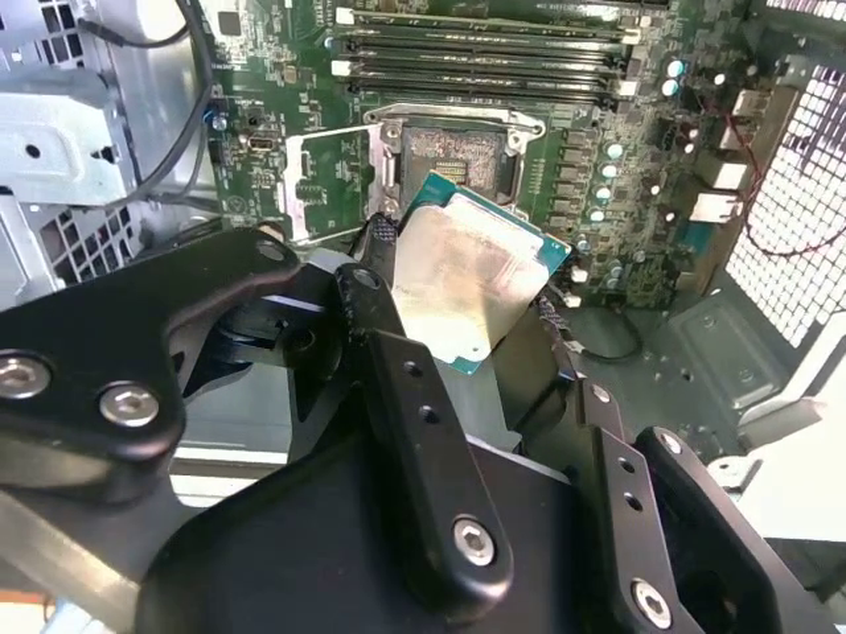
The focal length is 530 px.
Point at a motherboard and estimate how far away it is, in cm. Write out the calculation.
Position in the image: (569, 111)
Edges: (210, 153), (739, 153)
Size in pixels = 739 - 210 = 529 px
Real size ≈ 29.9 cm
Distance from the camera = focal length × real size / size in pixels = 530 × 29.9 / 529 = 30.0 cm
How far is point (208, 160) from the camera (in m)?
0.327
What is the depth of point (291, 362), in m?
0.106
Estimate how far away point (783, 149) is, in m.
0.259
